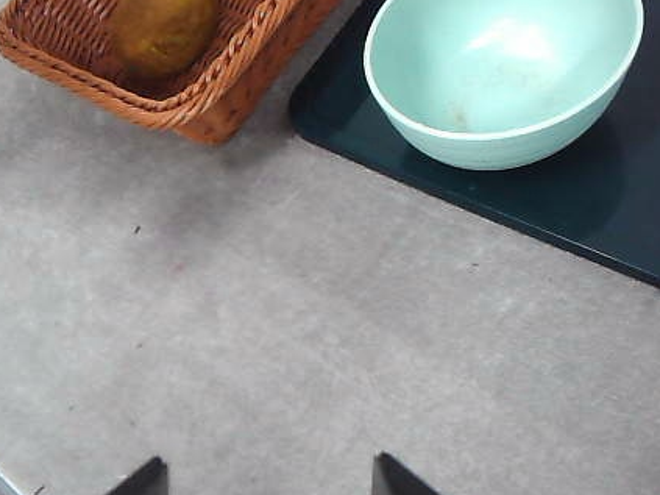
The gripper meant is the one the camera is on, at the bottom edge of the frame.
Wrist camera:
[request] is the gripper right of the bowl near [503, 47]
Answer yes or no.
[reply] No.
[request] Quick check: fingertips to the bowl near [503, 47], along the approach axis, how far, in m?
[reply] 0.293 meters.
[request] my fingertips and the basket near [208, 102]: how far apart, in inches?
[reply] 11.0 inches.
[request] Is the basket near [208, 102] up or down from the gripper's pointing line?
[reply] Up.
